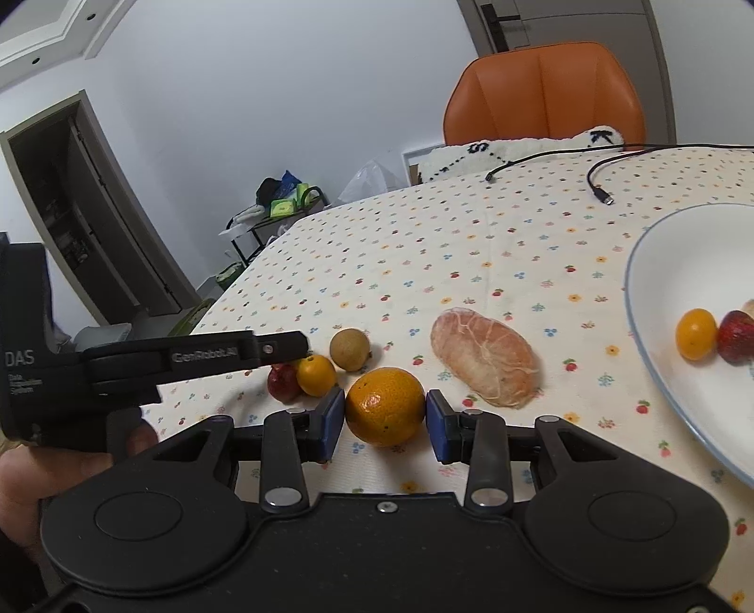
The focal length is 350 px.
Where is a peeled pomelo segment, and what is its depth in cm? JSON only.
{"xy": [486, 364], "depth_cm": 16.9}
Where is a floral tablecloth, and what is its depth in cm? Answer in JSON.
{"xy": [471, 245], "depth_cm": 28.8}
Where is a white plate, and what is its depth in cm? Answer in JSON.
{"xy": [660, 264], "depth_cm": 14.9}
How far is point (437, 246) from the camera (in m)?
0.31
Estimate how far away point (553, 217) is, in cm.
27.9
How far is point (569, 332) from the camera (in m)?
0.18
